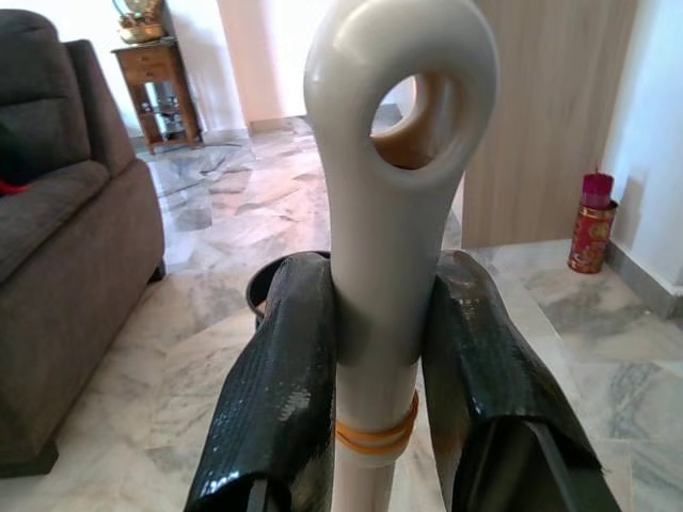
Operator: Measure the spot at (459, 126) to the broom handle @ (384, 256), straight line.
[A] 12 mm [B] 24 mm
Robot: B
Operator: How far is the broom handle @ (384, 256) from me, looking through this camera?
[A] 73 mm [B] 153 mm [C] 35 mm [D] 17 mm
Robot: A
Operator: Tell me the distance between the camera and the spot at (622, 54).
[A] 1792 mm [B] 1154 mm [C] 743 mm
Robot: B
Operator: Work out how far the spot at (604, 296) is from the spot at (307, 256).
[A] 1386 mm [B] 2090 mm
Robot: A
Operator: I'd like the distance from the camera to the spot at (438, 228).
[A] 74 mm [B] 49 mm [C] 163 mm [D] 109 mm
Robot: A
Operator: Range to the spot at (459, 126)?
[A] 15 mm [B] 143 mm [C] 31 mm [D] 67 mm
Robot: D
